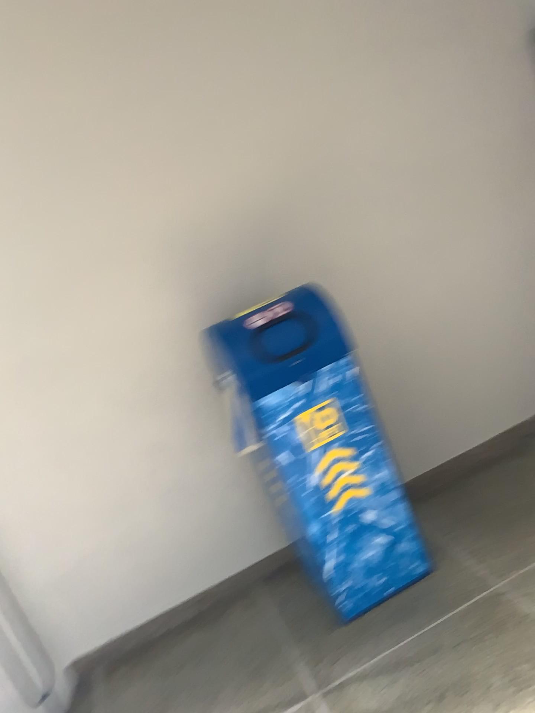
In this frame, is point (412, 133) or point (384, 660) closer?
point (384, 660)

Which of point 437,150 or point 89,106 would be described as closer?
point 89,106

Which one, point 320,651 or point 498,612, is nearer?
point 498,612

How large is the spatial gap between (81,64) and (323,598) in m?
2.06

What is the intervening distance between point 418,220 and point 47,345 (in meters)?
1.53

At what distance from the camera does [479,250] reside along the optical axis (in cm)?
256

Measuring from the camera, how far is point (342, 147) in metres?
2.32

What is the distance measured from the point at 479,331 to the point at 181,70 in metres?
1.61

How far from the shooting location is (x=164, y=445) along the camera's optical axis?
2283mm

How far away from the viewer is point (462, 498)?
241 cm

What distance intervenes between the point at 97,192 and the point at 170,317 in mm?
509

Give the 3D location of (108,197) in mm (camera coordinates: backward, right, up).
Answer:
(-2113, -566, 556)

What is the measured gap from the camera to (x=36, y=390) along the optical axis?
2.13 metres

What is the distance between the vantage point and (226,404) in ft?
7.48

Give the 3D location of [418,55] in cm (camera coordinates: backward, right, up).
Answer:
(-236, 59, 118)

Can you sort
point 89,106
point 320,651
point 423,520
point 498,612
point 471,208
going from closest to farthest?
point 498,612
point 320,651
point 89,106
point 423,520
point 471,208

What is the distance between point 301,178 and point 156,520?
4.72ft

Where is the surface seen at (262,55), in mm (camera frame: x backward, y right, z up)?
(-2193, -24, 1099)

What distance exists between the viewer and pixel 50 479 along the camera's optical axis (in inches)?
86.0

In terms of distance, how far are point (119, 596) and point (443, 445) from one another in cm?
148

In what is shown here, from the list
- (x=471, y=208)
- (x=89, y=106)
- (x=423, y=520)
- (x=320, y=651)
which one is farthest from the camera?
(x=471, y=208)

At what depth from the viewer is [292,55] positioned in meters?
2.23

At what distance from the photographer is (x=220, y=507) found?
2383 mm
